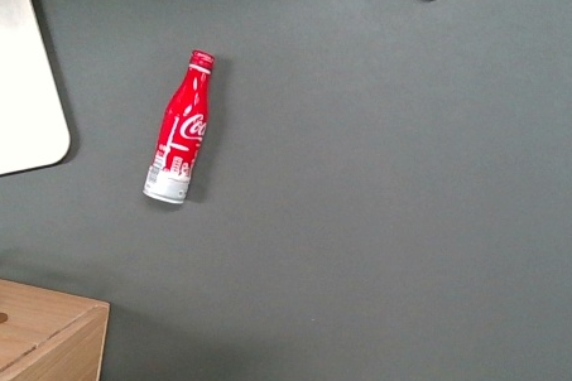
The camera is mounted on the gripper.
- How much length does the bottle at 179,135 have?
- 18.6 centimeters.
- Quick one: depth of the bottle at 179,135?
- 59.2 centimeters.
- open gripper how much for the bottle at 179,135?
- 5.0 centimeters.
